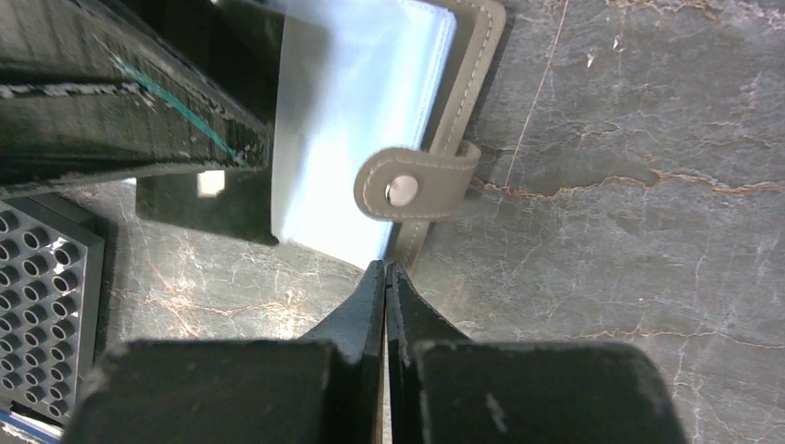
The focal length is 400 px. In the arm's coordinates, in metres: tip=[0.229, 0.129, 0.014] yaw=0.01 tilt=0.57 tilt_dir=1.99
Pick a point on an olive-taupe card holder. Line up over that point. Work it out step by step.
Olive-taupe card holder: pixel (440, 166)
Where the gripper would land: (393, 255)
Error right in the image ≈ 0.021 m
Error up in the image ≈ 0.044 m
Image right, in the arm's axes = (cos(yaw), sin(yaw)) = (cos(0.01), sin(0.01)) = (1.000, 0.010)
Image up, in the arm's axes = (-sin(yaw), cos(yaw)) = (-0.010, 1.000)
Move = error right × image right + error up × image up = 0.021 × (1.000, 0.010) + 0.044 × (-0.010, 1.000) = (0.021, 0.044) m
Goal = tip + move = (0.229, 0.129) + (0.021, 0.044) = (0.250, 0.173) m
Distance to move = √(0.021² + 0.044²) = 0.049 m
Lined up before the move (within 0.02 m)? 0.049 ≥ 0.02, so no
